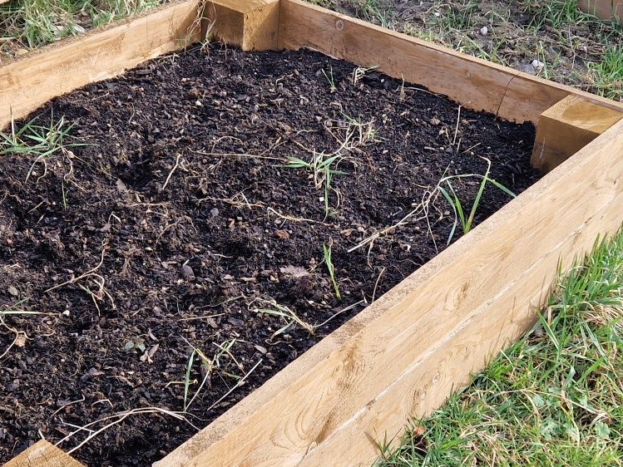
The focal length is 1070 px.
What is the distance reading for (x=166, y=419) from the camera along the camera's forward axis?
2.26 metres

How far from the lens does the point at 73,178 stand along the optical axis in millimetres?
2988

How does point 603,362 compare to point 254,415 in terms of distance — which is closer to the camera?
point 254,415

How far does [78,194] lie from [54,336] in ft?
1.87

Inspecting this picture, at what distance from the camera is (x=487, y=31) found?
4707 mm

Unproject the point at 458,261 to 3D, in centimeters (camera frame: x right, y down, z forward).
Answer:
(34, 7, 247)

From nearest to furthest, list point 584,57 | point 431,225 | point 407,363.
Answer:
point 407,363 → point 431,225 → point 584,57

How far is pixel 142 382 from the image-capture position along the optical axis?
235cm

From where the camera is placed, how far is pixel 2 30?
4016 millimetres

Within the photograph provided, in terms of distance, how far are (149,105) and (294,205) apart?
2.18ft

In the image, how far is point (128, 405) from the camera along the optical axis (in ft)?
7.52

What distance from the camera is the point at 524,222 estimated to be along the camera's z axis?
2704mm

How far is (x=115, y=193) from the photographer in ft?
9.64

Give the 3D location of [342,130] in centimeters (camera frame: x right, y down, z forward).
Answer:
(9, -31, 331)

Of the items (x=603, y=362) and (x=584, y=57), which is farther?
(x=584, y=57)

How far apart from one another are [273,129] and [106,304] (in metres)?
0.93

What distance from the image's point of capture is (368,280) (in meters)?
2.74

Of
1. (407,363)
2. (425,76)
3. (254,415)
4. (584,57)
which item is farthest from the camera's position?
(584,57)

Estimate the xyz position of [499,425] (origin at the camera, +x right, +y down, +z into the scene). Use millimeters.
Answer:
(485, 497, 2746)

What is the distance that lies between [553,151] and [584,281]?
0.39 meters

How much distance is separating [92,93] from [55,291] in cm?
94

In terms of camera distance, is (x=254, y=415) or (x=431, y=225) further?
(x=431, y=225)

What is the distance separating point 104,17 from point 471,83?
157 centimetres
